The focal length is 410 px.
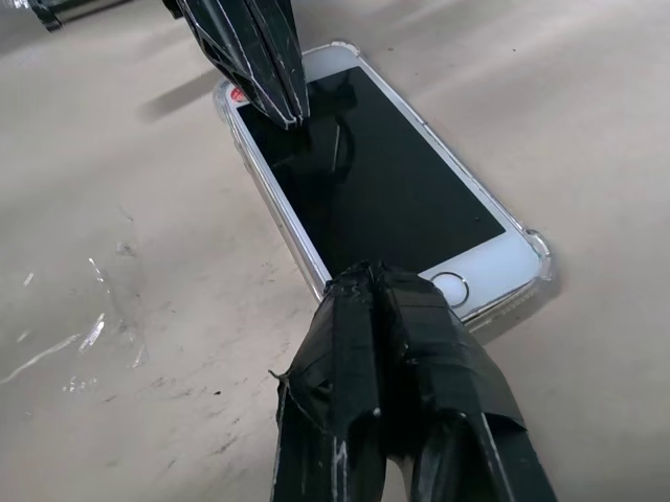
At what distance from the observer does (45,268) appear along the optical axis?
0.431 ft

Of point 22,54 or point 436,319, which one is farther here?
point 22,54

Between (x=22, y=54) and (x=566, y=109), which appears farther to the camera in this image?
(x=22, y=54)

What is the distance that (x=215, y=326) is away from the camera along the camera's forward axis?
11.4cm

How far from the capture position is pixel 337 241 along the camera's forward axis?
0.368ft

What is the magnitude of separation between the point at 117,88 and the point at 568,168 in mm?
168

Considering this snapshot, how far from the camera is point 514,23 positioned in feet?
0.485

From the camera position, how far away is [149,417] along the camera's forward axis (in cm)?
10.4

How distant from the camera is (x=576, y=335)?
0.095m

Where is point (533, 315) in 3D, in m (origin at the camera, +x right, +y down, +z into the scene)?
(0.049, 0.016, 0.099)

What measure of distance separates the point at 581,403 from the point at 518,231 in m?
0.043

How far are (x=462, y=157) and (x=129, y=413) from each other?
117mm

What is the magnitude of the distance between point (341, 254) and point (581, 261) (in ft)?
0.198

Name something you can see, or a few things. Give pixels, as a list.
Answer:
- clear plastic phone case [540,248]

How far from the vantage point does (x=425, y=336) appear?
0.065 metres

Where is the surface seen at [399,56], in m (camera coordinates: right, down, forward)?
(0.025, -0.071, 0.150)

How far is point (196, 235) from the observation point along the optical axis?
0.129 m
